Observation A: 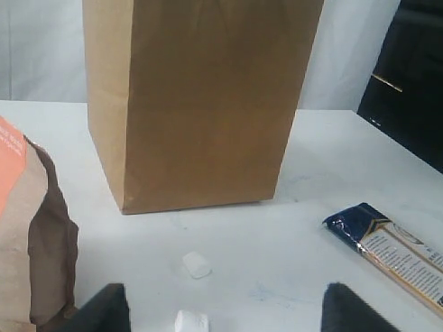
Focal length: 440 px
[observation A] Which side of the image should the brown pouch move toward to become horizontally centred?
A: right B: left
A: right
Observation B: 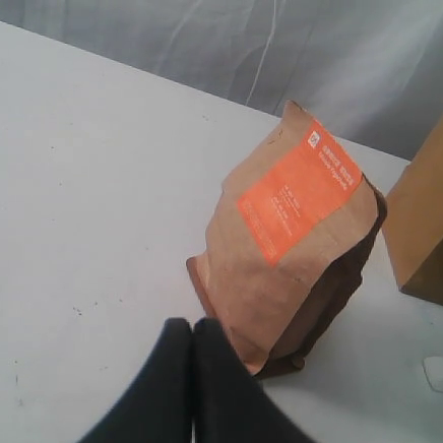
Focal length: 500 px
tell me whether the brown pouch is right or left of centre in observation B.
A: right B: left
A: right
